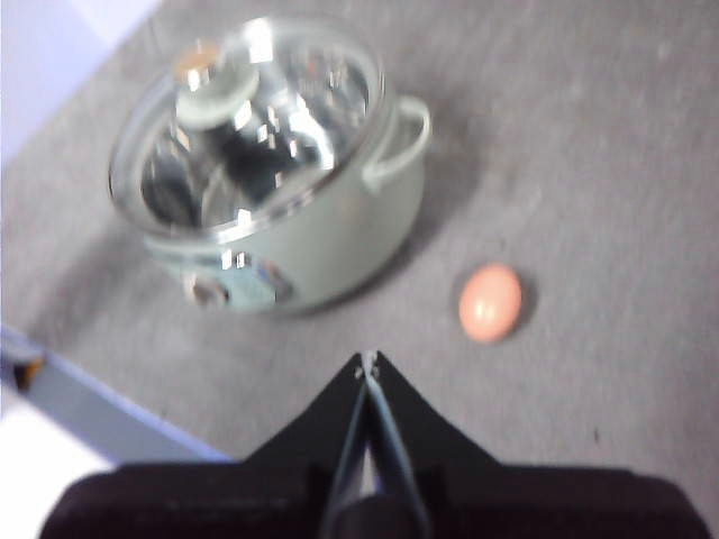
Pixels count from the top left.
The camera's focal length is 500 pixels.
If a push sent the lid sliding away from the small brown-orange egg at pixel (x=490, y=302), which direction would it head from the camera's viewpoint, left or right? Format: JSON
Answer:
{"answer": "left"}
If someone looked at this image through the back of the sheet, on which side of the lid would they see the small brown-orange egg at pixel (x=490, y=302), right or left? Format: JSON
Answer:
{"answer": "left"}
